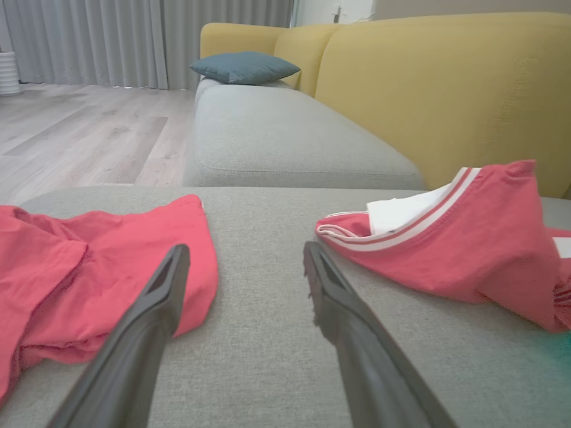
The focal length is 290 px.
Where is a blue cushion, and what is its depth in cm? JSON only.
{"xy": [244, 66], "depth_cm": 155.1}
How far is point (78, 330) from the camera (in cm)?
18.5
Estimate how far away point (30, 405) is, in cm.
17.0
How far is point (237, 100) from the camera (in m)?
1.064
